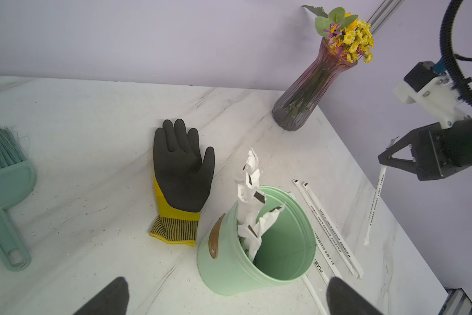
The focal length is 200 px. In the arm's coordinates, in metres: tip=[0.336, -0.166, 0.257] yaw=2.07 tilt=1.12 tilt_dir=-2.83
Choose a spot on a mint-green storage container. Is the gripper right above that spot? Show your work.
Mint-green storage container: at (228, 275)
Spot straight below the gripper: (165, 313)
Offset right in the image ≈ 0.055 m
Offset up in the image ≈ 0.034 m
Image right, in the arm's axes = (cos(yaw), sin(yaw)) = (cos(2.07), sin(2.07)) = (-0.479, 0.878)
Image up, in the arm's axes = (-sin(yaw), cos(yaw)) = (-0.878, -0.479)
Move = offset right × image right + offset up × image up = 0.055 × (-0.479, 0.878) + 0.034 × (-0.878, -0.479) = (-0.056, 0.032) m
Goal = tip + move = (0.336, -0.166) + (-0.056, 0.032) = (0.280, -0.134) m
Length of the move = √((-0.056)² + 0.032²) = 0.064 m
Lined up (within 0.02 m)? 0.064 ≥ 0.02, so no
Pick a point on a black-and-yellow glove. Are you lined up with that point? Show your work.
Black-and-yellow glove: at (180, 172)
Spot straight below the gripper: (165, 313)
Offset right in the image ≈ -0.014 m, after correcting for the viewing angle (in raw pixels, the point is right of the landing spot)
Offset up in the image ≈ 0.204 m
Image right, in the arm's axes = (cos(yaw), sin(yaw)) = (cos(2.07), sin(2.07)) = (-0.479, 0.878)
Image up, in the arm's axes = (-sin(yaw), cos(yaw)) = (-0.878, -0.479)
Move = offset right × image right + offset up × image up = -0.014 × (-0.479, 0.878) + 0.204 × (-0.878, -0.479) = (-0.172, -0.110) m
Goal = tip + move = (0.336, -0.166) + (-0.172, -0.110) = (0.164, -0.276) m
Length of the move = √((-0.172)² + (-0.110)²) = 0.204 m
Lined up (within 0.02 m)? 0.204 ≥ 0.02, so no
